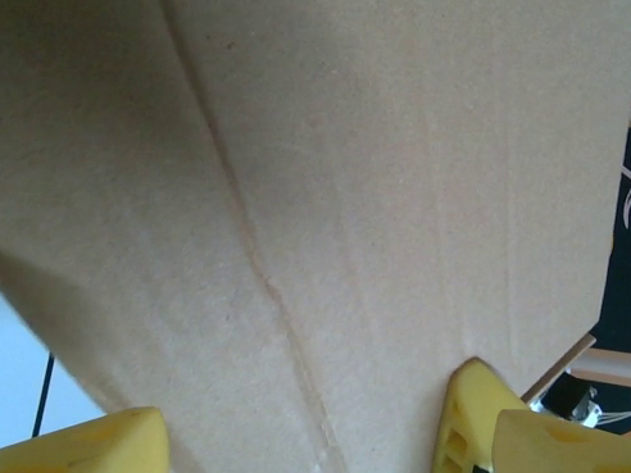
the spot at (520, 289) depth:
8.2 inches.
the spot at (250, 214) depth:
4.7 inches.
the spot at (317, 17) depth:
4.4 inches.
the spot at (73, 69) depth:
3.4 inches.
